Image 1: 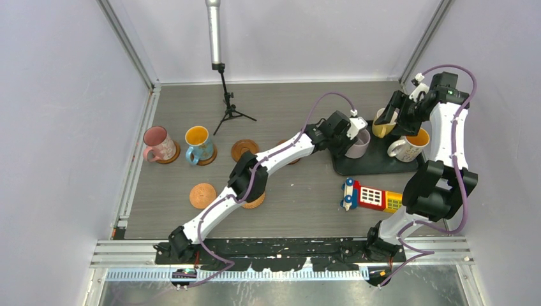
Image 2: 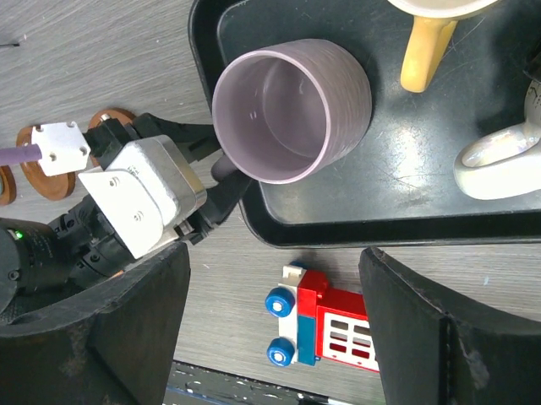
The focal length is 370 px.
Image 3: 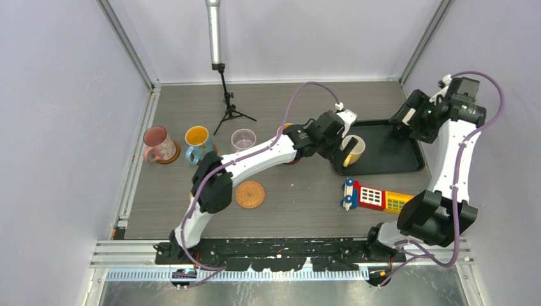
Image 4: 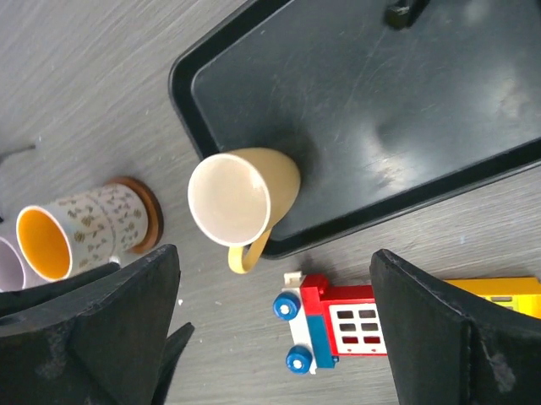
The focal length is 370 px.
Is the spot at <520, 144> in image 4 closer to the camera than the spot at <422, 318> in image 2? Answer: No
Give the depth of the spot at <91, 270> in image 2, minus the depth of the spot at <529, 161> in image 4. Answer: -3.7 centimeters
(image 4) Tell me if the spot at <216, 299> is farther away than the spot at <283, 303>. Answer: Yes
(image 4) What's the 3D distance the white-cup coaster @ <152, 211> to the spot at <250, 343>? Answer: 21.8 centimeters
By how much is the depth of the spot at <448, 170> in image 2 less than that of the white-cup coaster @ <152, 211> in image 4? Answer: 19.6 centimeters
